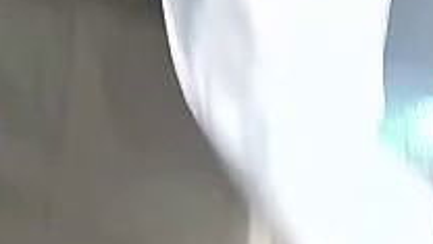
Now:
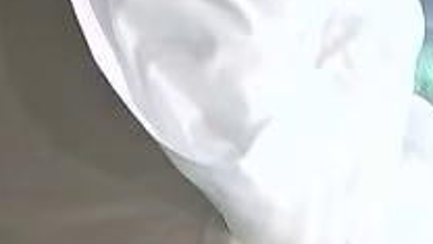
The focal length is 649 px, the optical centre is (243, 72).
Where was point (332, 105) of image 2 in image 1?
[325, 128]
